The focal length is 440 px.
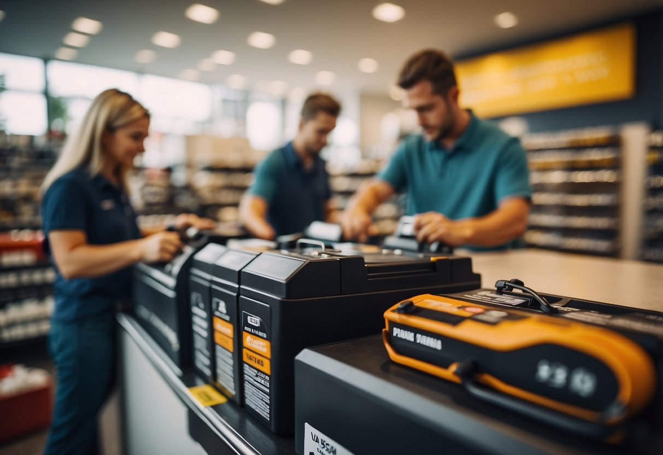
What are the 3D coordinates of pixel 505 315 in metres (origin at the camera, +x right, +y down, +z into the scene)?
(0.22, 0.11, 0.56)

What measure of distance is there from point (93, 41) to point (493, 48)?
6942mm

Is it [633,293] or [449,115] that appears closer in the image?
[633,293]

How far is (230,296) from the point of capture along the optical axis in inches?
35.1

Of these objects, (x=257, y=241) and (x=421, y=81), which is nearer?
(x=257, y=241)

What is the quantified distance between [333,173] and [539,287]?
383 inches

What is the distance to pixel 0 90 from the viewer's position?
12.1 ft

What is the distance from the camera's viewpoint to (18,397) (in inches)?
113

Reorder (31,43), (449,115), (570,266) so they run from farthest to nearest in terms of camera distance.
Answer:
(31,43), (449,115), (570,266)

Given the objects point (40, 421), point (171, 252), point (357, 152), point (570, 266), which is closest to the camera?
point (171, 252)

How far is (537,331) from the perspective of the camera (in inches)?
18.5

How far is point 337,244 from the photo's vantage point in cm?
126

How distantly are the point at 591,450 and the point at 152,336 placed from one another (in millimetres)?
1372

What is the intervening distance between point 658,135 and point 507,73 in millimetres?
2614

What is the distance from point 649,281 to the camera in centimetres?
129

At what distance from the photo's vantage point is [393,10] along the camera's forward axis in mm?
6262

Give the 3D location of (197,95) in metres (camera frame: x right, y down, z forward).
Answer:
(-3.26, -3.19, 10.73)

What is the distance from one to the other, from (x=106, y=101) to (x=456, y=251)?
5.18 feet

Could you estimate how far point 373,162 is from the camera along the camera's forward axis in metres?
10.6

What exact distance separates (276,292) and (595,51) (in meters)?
7.68

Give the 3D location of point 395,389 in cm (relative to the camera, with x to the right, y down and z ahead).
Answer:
(8, 21, 56)

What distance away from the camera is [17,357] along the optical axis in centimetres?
438

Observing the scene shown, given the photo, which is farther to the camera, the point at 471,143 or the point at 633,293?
the point at 471,143
